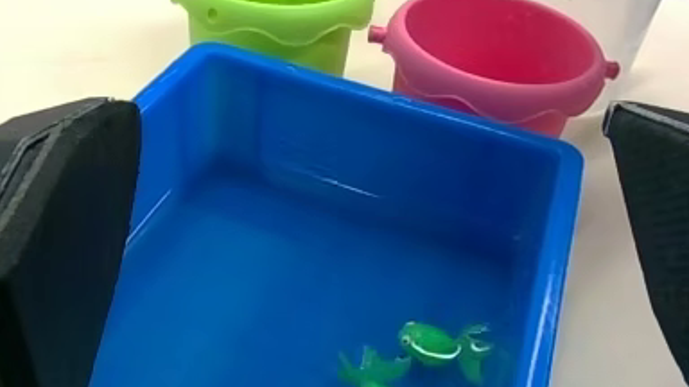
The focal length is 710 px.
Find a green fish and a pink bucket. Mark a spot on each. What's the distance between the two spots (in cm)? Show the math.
Green fish: at (431, 346), depth: about 28.9 cm
Pink bucket: at (499, 56), depth: about 44.9 cm
Difference across the image: about 15.7 cm
Depth difference = 44.9 - 28.9 = 16.0 cm
Distance = sqrt(difference across the image^2 + depth difference^2) = sqrt(15.7^2 + 16.0^2) = 22.4 cm
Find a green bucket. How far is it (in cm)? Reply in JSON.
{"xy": [235, 6], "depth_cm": 37.7}
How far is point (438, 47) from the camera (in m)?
0.435
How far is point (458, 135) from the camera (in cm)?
32.9
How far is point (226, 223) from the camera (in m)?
0.349
